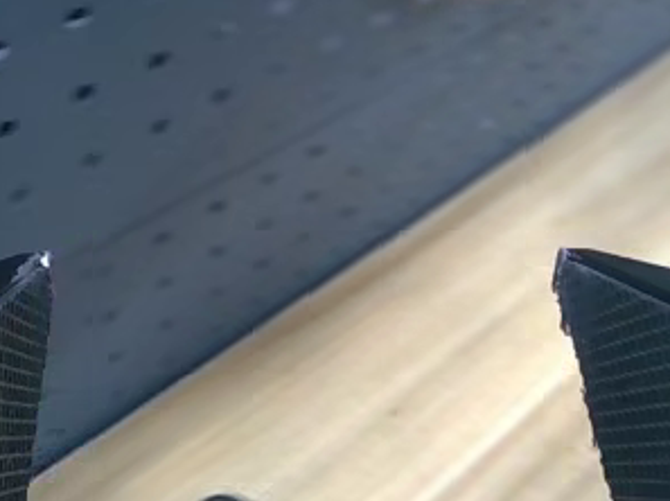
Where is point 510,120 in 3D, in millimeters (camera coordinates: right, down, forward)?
(86, -65, 449)

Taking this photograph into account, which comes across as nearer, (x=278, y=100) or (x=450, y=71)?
(x=278, y=100)

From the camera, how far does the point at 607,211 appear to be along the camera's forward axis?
46.0 centimetres

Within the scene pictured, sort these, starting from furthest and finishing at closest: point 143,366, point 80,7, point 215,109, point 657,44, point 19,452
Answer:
1. point 657,44
2. point 143,366
3. point 215,109
4. point 80,7
5. point 19,452

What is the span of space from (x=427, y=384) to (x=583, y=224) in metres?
0.13

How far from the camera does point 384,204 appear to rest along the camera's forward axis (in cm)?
40.4

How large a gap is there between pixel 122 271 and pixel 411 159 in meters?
0.16

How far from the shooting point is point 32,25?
0.20 meters

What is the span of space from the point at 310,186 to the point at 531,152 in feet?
0.60

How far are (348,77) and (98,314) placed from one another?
0.393 feet

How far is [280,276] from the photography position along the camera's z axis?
0.37 m

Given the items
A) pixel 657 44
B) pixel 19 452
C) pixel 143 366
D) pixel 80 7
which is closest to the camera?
pixel 19 452

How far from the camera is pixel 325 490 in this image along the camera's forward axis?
13.28 inches

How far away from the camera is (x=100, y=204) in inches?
10.12

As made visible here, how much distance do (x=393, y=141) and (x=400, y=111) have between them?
1.5 cm

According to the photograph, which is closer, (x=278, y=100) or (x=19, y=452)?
(x=19, y=452)

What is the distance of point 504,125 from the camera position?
44.8 centimetres

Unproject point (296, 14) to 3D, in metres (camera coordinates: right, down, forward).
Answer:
(-0.012, -0.072, 0.269)

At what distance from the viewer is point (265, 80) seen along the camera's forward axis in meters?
0.28

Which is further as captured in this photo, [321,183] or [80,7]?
[321,183]

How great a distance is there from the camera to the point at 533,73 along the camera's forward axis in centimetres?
43.5

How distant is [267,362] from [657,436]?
28.9 cm

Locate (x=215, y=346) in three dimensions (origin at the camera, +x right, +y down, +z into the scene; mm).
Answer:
(-49, 39, 366)
